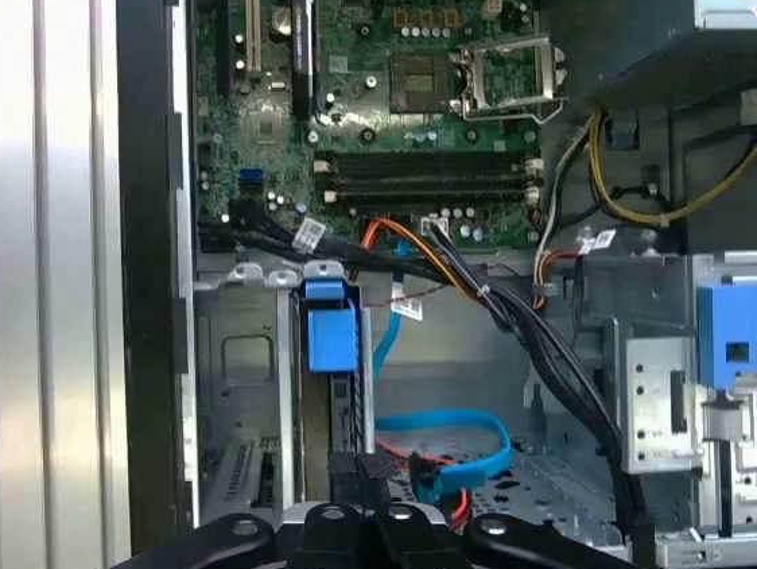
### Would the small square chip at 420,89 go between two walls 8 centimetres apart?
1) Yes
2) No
1)

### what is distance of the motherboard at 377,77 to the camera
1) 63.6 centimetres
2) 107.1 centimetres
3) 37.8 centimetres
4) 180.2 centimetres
3)

